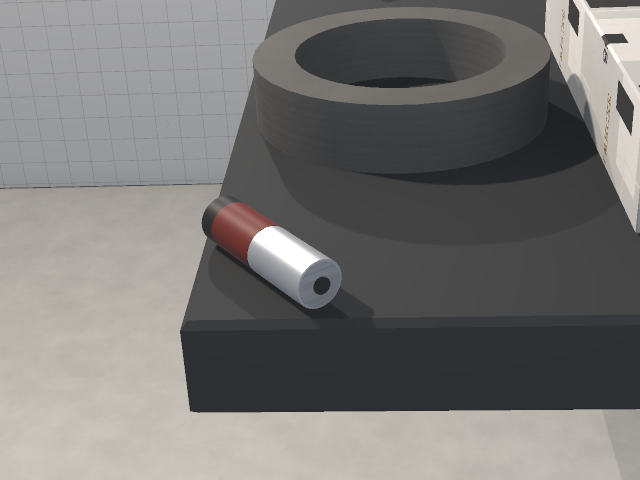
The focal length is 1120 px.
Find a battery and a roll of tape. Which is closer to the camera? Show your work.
Battery: at (272, 252), depth: about 29.9 cm
Roll of tape: at (402, 115), depth: about 35.8 cm
Compare the depths: 29.9 < 35.8
Closer: battery
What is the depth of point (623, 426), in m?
1.579
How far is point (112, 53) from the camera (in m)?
2.217
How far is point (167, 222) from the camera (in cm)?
220.2
